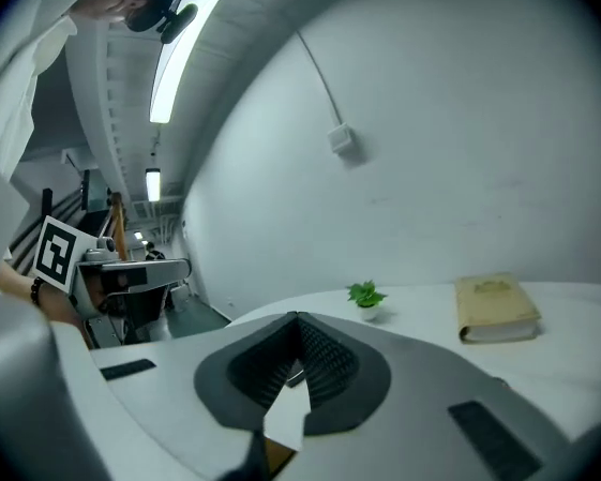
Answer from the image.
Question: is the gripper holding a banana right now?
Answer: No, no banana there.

Question: between pixel [355, 270] and pixel [352, 146] which is further from camera
Answer: pixel [355, 270]

Question: The small green plant located at [366, 297] nearer to the lens than pixel [405, 191]? Answer yes or no.
Answer: yes

Question: Checking: how far is pixel [210, 297] from my camera right now?
Answer: 278.6cm

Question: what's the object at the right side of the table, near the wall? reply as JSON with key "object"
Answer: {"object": "thick book with a tan cover"}

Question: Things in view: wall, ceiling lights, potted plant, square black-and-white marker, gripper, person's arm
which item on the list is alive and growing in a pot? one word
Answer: Plant

Question: How far are the small green plant located at [366, 297] and pixel [405, 191] from each other?
Answer: 37.7cm

